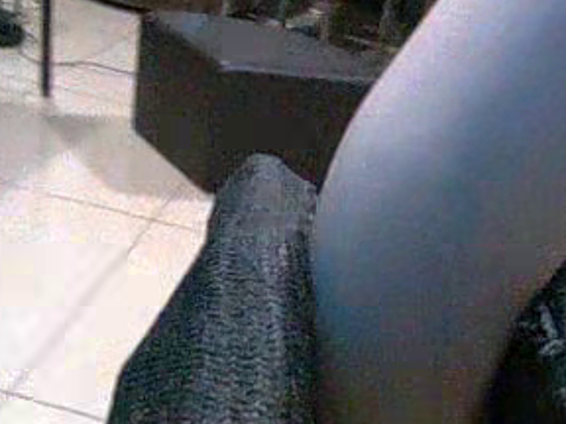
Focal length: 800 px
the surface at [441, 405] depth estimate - 7.1 centimeters
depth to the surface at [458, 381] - 7.0 centimeters
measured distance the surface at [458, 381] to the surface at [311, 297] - 1.5 centimeters
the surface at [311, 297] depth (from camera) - 7.2 centimeters
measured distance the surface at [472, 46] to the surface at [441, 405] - 3.1 centimeters
